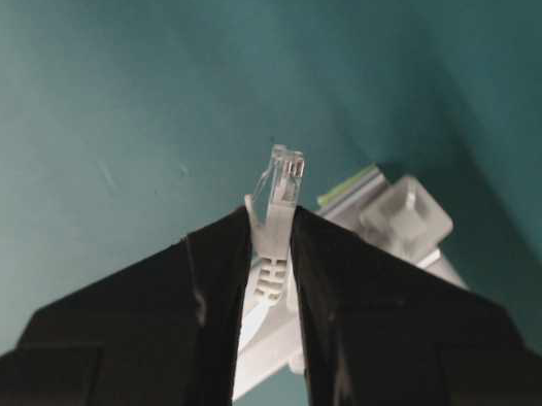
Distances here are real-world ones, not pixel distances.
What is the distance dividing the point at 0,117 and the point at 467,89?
0.160 m

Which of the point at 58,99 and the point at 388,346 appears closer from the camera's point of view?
the point at 388,346

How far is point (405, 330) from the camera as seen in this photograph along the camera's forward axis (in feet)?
0.263

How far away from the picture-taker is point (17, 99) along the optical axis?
23.4 cm

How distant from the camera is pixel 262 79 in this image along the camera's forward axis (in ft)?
0.741

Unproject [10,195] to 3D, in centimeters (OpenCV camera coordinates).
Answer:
(-9.3, -0.3, 23.9)

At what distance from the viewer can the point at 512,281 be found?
22.6 cm

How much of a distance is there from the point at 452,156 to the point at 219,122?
0.079 metres

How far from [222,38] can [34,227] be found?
9.4 cm

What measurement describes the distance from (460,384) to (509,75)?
16.9 cm

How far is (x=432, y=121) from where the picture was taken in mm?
222

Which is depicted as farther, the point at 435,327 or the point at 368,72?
the point at 368,72

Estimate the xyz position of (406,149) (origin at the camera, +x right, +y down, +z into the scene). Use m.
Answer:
(0.045, -0.018, 0.224)

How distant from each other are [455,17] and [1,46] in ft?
0.507

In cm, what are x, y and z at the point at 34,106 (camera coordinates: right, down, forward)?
(-8.2, -3.4, 23.4)

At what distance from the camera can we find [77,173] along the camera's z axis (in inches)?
9.26

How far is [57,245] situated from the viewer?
9.43 inches

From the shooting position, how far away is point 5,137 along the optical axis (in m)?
0.236

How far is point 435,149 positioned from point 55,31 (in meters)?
0.135

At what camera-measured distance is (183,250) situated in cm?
10.6
